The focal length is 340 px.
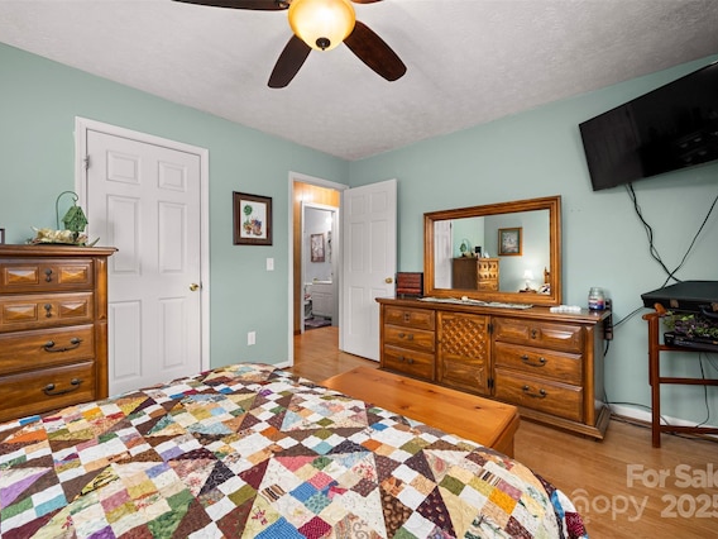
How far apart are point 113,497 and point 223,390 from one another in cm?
59

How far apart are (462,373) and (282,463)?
236 cm

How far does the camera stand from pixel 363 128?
3.33 meters

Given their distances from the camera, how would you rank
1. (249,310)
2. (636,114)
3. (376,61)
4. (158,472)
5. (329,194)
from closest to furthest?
(158,472), (376,61), (636,114), (249,310), (329,194)

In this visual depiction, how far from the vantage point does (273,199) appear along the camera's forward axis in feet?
11.7

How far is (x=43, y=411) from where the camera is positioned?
1781 mm

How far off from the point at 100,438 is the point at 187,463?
301 millimetres

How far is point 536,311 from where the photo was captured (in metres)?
2.55

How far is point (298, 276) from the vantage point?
220 inches

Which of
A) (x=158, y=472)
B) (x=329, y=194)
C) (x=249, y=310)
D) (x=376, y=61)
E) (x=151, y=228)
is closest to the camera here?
(x=158, y=472)

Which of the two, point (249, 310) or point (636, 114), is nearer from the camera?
point (636, 114)

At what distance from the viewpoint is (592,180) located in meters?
2.59

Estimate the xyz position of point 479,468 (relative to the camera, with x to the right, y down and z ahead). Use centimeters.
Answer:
(29, 47, 81)

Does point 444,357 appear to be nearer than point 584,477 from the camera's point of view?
No

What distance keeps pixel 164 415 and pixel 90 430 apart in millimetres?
183

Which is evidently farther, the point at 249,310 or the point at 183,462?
the point at 249,310

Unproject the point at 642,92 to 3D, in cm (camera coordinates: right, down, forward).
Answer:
(203, -126, 245)

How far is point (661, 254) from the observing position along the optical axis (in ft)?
7.97

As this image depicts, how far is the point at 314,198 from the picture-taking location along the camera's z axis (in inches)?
227

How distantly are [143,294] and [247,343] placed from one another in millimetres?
1055

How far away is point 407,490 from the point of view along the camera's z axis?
725 mm

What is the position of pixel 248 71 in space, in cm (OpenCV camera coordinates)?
(-78, -138, 234)

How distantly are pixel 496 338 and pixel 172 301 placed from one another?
269 centimetres
